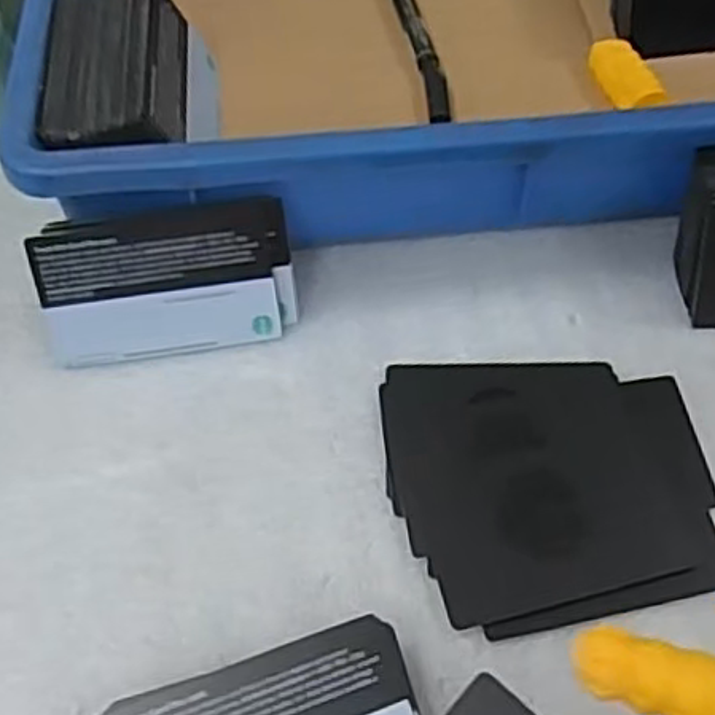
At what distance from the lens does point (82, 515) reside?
1.085 ft

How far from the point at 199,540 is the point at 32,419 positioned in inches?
3.23

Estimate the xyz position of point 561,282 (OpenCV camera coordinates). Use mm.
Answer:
(82, -30, 376)

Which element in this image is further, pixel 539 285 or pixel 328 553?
pixel 539 285

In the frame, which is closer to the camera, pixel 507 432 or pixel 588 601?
pixel 588 601

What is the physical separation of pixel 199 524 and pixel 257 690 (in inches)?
2.64

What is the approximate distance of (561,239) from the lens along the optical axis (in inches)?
15.24

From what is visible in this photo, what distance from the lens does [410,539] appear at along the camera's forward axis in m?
0.318

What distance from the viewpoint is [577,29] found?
0.445 m

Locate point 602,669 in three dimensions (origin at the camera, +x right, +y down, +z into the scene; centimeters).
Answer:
(5.5, 7.0, 21.0)

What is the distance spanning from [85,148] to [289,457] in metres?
0.127

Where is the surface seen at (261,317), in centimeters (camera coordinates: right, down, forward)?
(-3.6, -1.5, 36.1)

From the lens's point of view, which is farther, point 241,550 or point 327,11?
point 327,11

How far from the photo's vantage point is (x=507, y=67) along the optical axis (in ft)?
1.422

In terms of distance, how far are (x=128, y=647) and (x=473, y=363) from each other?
156 mm

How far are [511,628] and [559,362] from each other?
0.104 m

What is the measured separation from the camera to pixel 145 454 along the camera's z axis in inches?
13.45

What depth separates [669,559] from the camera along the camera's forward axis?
31.1 centimetres

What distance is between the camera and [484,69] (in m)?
0.433

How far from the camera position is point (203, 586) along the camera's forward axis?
0.315 meters

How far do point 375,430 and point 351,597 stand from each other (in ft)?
0.202

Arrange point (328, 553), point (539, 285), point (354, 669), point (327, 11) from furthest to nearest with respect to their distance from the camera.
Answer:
point (327, 11)
point (539, 285)
point (328, 553)
point (354, 669)

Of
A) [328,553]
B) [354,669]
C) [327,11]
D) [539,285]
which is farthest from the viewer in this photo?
[327,11]
